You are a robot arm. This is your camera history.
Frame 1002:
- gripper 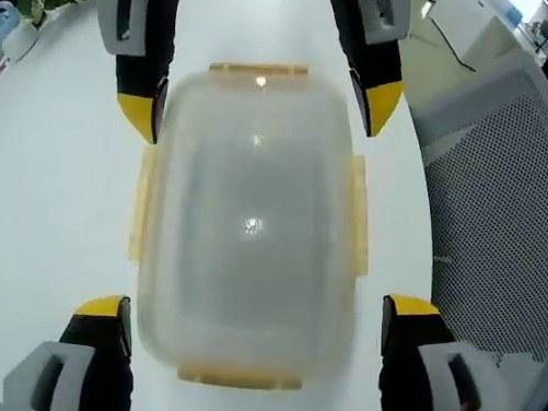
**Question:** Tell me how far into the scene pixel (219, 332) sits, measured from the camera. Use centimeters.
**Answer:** Approximately 15.9 cm.

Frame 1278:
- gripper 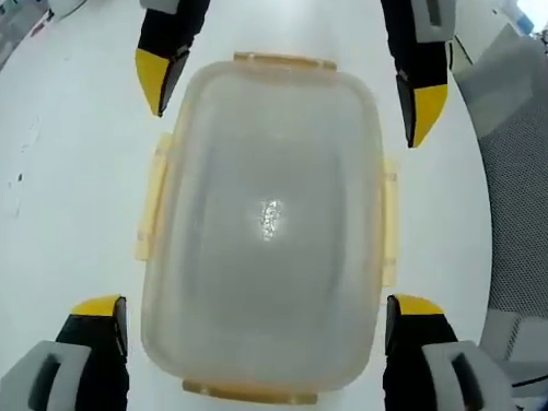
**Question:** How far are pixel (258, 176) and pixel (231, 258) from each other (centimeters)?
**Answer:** 6.0 cm

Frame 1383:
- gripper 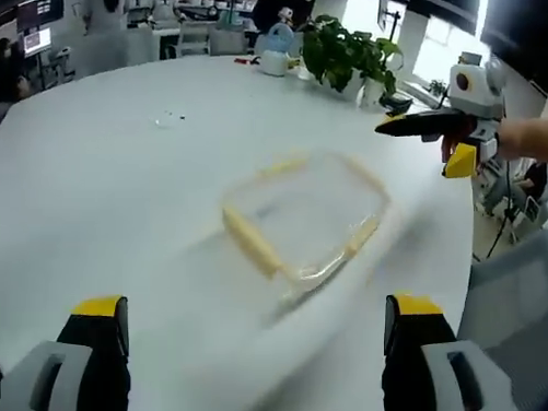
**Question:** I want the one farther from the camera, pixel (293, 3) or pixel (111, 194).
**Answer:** Pixel (293, 3) is further away.

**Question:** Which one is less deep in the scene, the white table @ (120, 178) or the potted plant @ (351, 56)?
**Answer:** The white table.

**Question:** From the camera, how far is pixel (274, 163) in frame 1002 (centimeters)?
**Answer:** Pixel (274, 163) in frame 1002 sits about 19.2 cm away.

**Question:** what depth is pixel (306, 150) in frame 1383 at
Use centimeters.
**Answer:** Estimated at 41.7 cm.

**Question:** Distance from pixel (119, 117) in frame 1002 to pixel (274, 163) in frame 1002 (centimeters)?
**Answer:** Just about 17.1 cm.

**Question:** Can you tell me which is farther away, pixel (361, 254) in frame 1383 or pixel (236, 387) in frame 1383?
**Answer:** Pixel (361, 254) in frame 1383 is more distant.

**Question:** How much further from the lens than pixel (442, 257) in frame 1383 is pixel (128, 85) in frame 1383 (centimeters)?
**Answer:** That's about 22.6 cm.

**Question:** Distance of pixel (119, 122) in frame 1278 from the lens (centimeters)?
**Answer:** Estimated at 18.2 cm.

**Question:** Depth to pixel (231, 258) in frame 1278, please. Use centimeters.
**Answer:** About 15.5 cm.

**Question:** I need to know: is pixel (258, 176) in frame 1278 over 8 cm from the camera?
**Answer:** yes

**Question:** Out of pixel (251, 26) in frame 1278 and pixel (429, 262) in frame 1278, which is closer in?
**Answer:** Pixel (429, 262) in frame 1278, it seems.

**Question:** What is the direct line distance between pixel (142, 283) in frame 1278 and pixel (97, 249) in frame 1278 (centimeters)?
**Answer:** My estimate is 5.5 cm.

